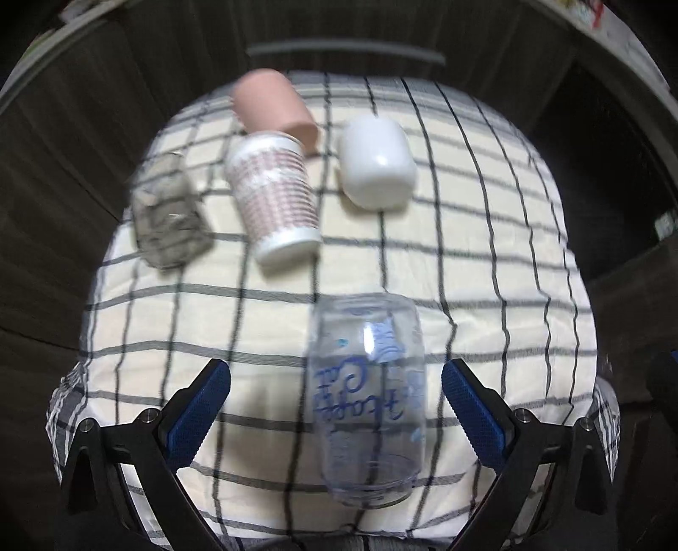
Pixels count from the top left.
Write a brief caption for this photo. Robot gripper over assorted cups
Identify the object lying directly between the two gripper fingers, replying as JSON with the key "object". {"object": "clear cup with blue printing"}
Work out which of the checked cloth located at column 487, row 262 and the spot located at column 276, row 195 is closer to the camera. spot located at column 276, row 195
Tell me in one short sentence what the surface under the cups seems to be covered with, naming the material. It seems to be covered with woven fabric.
